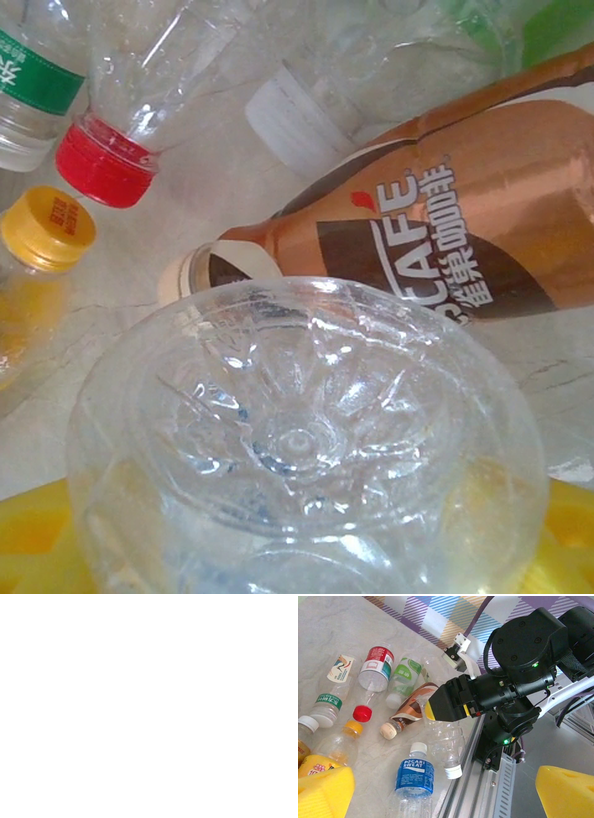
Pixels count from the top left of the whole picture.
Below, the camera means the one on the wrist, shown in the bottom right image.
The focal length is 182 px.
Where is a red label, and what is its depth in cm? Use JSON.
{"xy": [376, 665], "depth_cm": 38.8}
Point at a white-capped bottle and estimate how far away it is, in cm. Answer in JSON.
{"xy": [413, 777], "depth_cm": 28.2}
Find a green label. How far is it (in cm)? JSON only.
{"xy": [405, 672], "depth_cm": 42.5}
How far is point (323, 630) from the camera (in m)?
0.47
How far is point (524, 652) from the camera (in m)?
0.19
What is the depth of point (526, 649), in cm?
18.6
